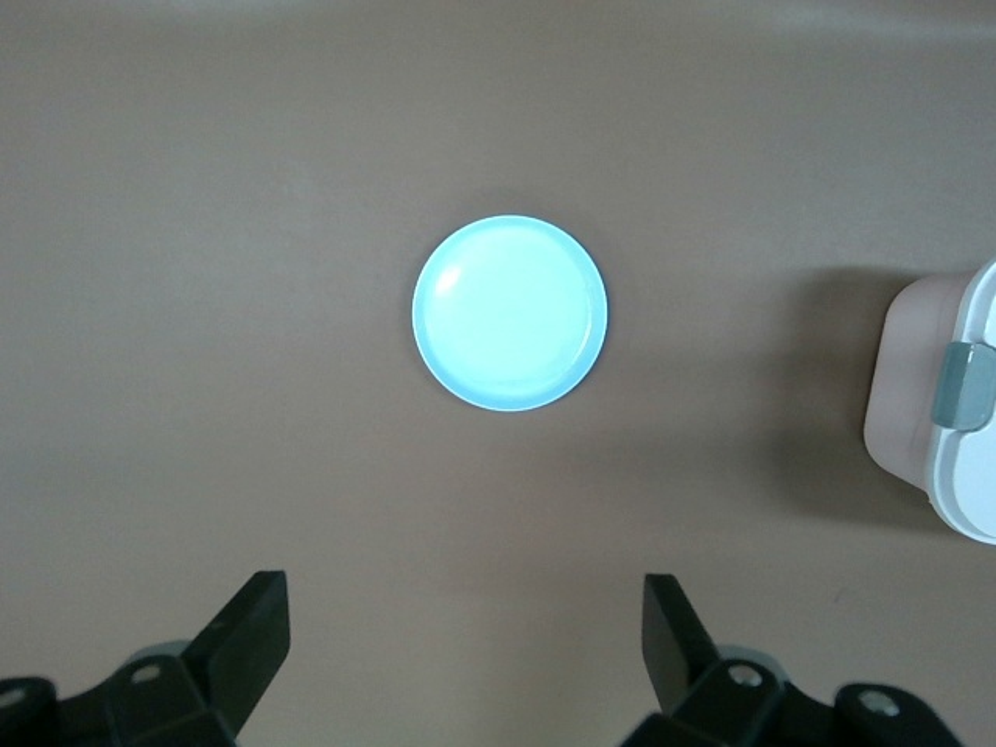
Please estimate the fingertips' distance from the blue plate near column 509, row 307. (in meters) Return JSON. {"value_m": 0.444}
